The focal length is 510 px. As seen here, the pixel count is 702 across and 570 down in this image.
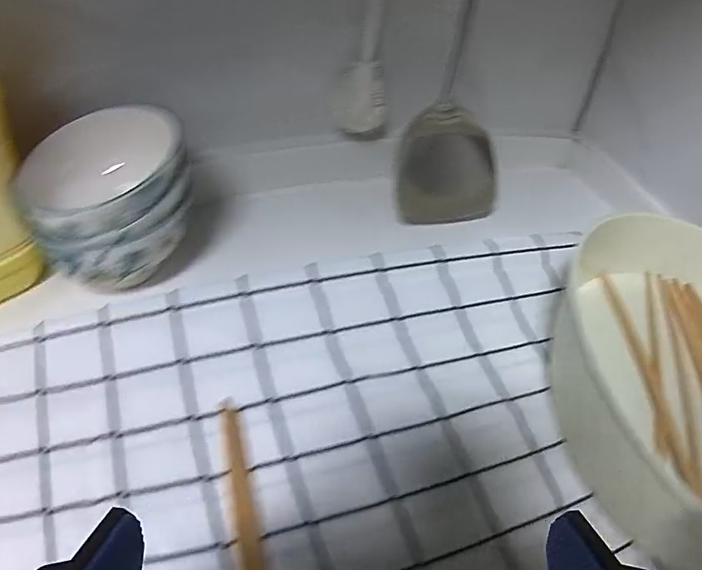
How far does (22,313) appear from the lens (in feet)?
1.047

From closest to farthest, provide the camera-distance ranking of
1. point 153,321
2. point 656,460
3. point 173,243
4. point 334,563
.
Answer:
point 656,460 → point 334,563 → point 153,321 → point 173,243

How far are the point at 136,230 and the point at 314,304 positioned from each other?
124mm

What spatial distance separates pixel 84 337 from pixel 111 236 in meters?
0.068

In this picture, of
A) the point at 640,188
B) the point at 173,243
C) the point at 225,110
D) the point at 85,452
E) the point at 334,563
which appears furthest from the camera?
the point at 640,188

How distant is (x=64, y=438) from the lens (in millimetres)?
253

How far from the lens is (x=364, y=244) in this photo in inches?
16.02

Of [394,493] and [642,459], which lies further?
[394,493]

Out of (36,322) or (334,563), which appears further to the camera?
(36,322)

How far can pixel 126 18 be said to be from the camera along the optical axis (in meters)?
0.303

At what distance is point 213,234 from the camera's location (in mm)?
397

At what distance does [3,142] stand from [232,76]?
17.8 centimetres

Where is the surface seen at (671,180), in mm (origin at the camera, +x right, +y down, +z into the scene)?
(321, -119, 437)

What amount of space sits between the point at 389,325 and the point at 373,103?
196 millimetres

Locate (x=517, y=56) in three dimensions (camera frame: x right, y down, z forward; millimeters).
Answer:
(161, -230, 449)

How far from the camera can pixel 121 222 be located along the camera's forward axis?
283 millimetres

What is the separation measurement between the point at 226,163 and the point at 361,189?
12.4 centimetres

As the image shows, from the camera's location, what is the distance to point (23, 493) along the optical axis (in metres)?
0.224

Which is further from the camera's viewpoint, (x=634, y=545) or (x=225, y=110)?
(x=225, y=110)

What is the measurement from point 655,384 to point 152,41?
1.405ft

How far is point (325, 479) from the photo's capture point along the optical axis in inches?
10.14

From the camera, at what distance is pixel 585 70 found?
48.7 centimetres

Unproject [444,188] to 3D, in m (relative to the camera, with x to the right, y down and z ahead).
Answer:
(0.075, -0.079, 0.403)
